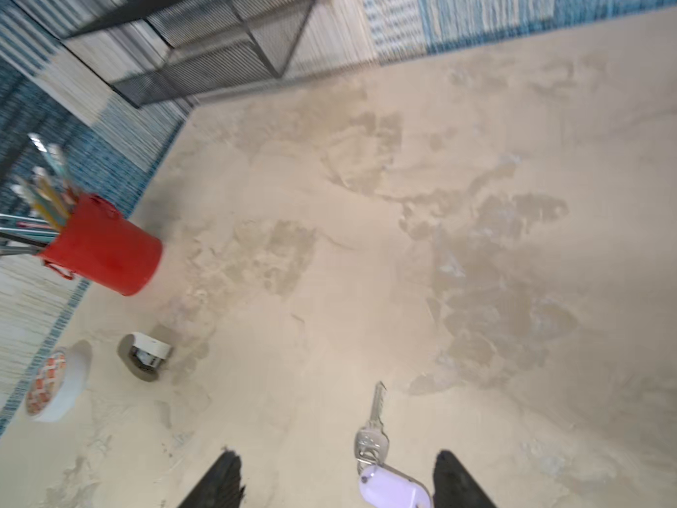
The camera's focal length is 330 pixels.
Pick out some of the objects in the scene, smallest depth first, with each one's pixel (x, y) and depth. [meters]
silver key: [371, 446], 0.240 m
paintbrush: [22, 190], 0.329 m
paintbrush: [41, 180], 0.340 m
paintbrush: [57, 155], 0.369 m
red bucket: [96, 243], 0.408 m

